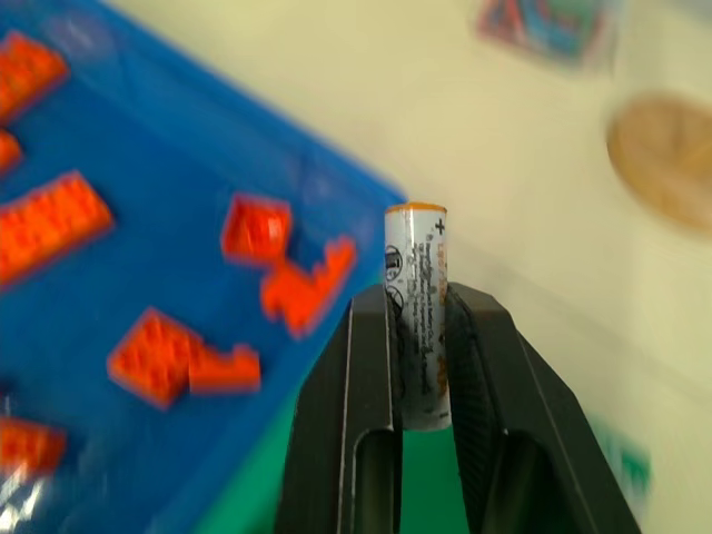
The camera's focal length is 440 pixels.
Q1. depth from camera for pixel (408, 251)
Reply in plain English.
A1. The estimated depth of pixel (408, 251) from the camera is 90 mm.

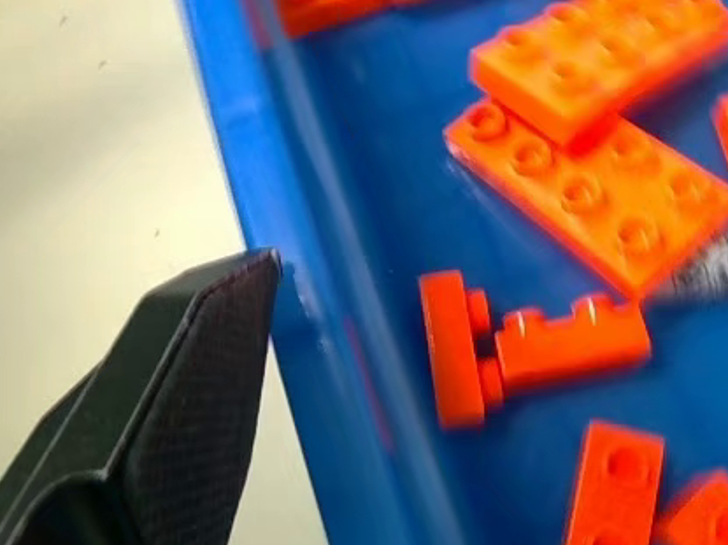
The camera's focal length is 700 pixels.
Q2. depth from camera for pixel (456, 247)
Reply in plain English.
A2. The estimated depth of pixel (456, 247) from the camera is 159 mm.

